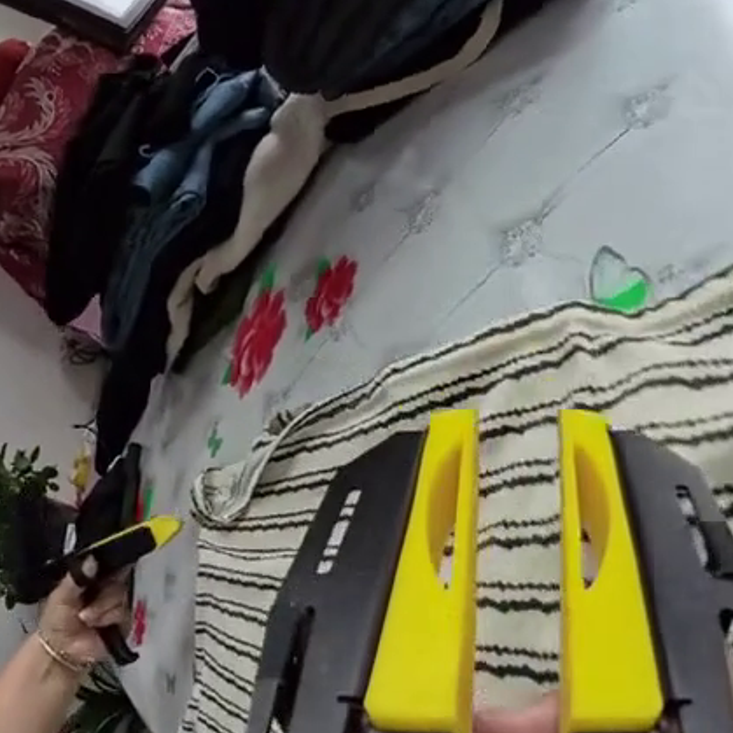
- farther from viewpoint the surface at x=693, y=189 vs the surface at x=557, y=235: the surface at x=557, y=235
- farther of the surface at x=287, y=293 and the surface at x=114, y=518: the surface at x=114, y=518
- the surface at x=140, y=233 camera depth: 0.585 metres
